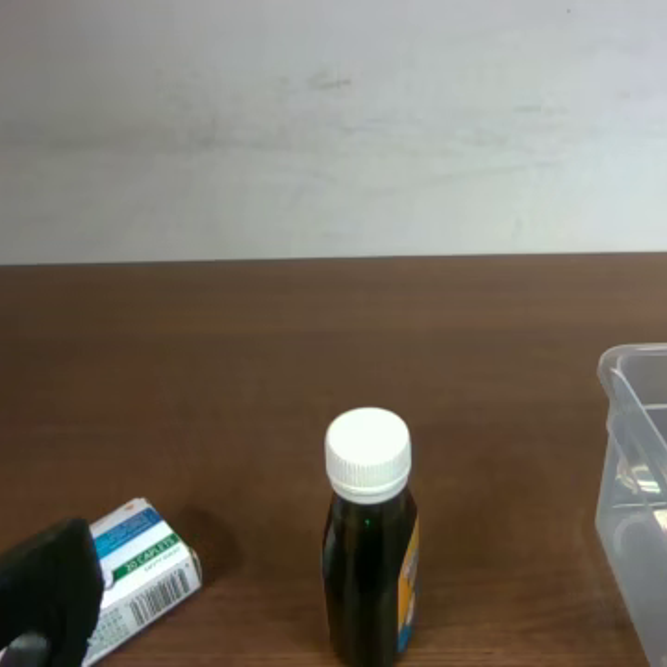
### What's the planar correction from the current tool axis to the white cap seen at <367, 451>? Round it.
Shift 1 centimeter left and 6 centimeters down.

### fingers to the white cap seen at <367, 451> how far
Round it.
That's about 11 centimeters.

